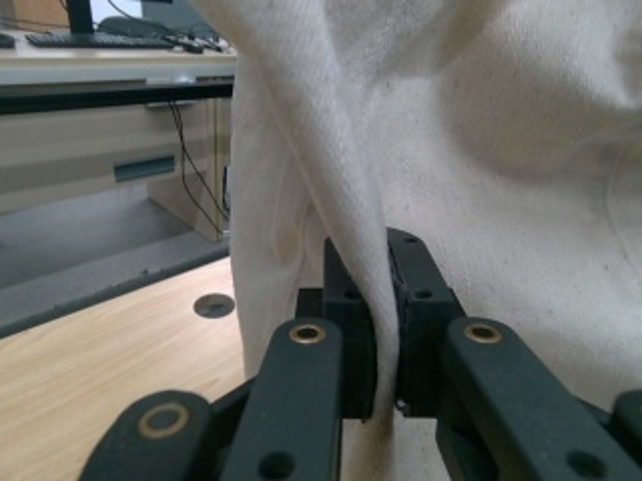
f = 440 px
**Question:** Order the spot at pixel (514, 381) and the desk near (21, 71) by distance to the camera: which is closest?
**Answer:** The spot at pixel (514, 381)

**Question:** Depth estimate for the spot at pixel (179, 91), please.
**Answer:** 1.24 m

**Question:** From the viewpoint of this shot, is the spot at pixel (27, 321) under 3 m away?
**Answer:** Yes

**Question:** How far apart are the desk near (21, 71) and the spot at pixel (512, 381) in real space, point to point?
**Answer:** 1.40 m

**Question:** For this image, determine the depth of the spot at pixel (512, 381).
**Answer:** 0.06 m

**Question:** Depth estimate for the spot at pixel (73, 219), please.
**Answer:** 1.94 m

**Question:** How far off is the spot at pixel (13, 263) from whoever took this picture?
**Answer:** 1.60 m

